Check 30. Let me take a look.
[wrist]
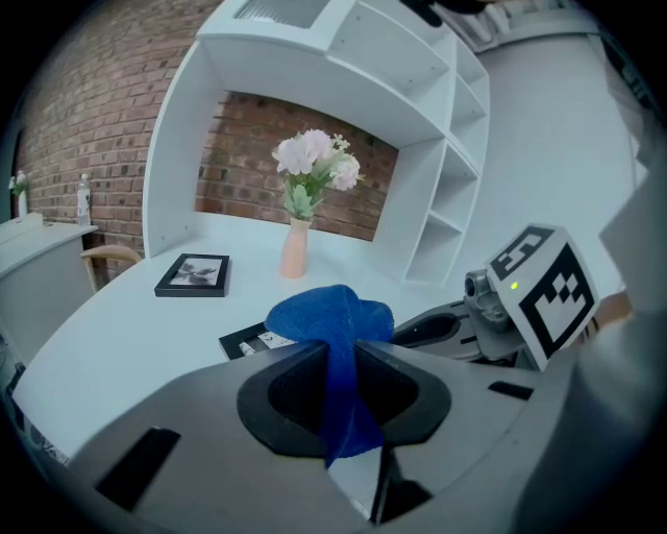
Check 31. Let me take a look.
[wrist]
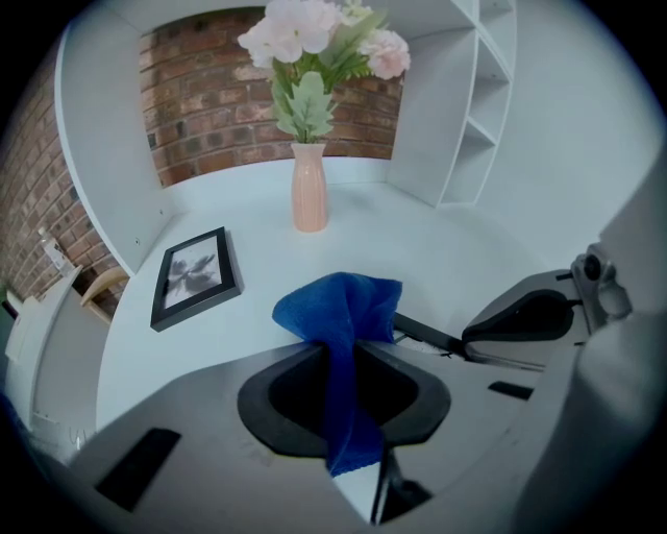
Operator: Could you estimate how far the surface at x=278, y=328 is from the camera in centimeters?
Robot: 13.8cm
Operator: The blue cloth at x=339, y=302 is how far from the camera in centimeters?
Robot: 10.7cm
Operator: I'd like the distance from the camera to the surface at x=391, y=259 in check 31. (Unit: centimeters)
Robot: 21.7cm
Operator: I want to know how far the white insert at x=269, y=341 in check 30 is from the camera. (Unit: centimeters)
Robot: 16.4cm
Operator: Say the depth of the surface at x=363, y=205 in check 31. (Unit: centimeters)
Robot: 34.2cm
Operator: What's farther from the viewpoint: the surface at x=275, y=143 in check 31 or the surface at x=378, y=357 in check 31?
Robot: the surface at x=275, y=143 in check 31
